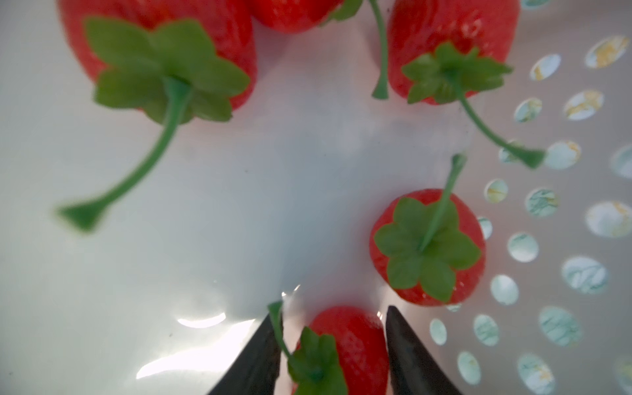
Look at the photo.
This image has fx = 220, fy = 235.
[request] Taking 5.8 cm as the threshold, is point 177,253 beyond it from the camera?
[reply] Yep
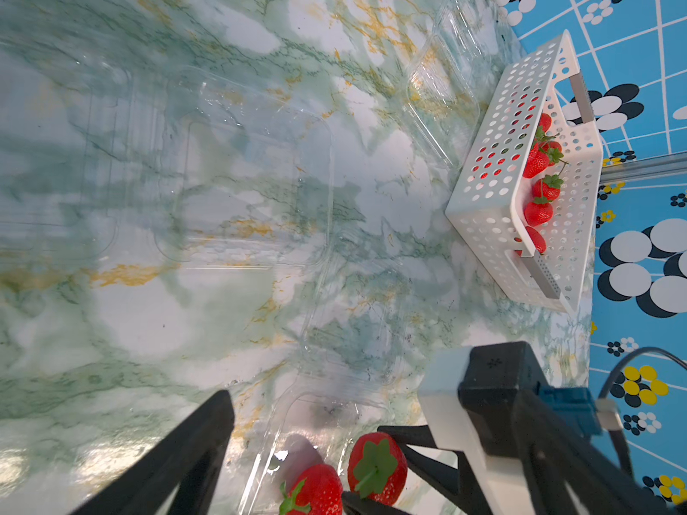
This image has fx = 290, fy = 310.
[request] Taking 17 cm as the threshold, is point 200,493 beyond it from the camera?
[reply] Nope
